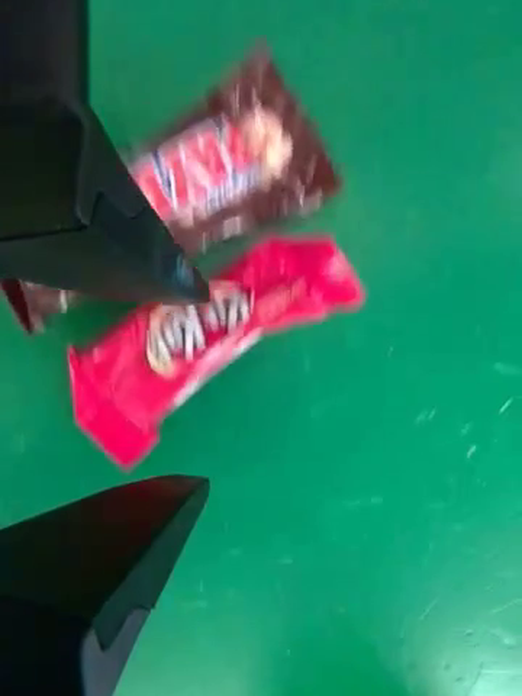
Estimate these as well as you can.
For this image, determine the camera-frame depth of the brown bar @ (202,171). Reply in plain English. The brown bar @ (202,171) appears at a camera distance of 0.123 m.
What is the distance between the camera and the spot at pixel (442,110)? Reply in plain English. In this image, the depth of the spot at pixel (442,110) is roughly 0.154 m.
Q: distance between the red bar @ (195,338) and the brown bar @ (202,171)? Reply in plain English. distance from the red bar @ (195,338) to the brown bar @ (202,171) is roughly 0.043 m
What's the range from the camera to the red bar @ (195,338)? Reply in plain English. The range from the camera to the red bar @ (195,338) is 0.127 m.
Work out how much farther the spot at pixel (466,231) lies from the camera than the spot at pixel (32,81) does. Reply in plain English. With the spot at pixel (32,81) set to zero depth, the spot at pixel (466,231) sits at 0.127 m.
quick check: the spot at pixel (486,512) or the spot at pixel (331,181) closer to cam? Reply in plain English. Of the spot at pixel (331,181) and the spot at pixel (486,512), the one nearer the lens is the spot at pixel (331,181).
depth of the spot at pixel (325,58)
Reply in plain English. The camera is separated from the spot at pixel (325,58) by 0.145 m.
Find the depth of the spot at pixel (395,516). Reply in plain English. From the lens, the spot at pixel (395,516) is about 0.170 m away.
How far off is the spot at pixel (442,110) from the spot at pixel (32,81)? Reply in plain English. The distance of the spot at pixel (32,81) from the spot at pixel (442,110) is about 0.154 m.
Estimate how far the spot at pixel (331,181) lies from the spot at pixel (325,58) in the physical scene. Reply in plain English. The Euclidean distance from the spot at pixel (325,58) to the spot at pixel (331,181) measures 0.042 m.
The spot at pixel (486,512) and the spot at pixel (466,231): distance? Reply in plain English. The estimated distance from the spot at pixel (466,231) to the spot at pixel (486,512) is 0.105 m.
